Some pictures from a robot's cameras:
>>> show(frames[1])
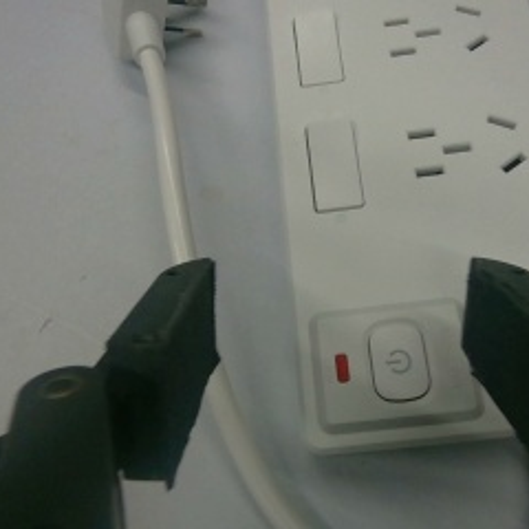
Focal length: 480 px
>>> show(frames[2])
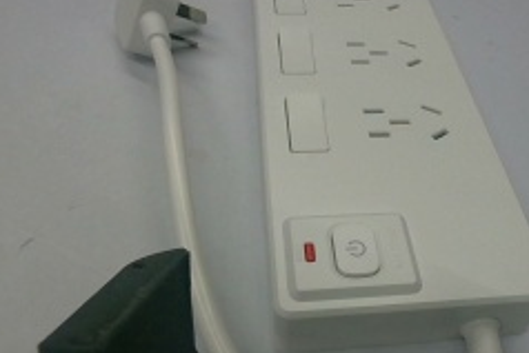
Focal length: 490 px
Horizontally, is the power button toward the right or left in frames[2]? Right.
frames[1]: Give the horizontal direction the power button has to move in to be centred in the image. Left.
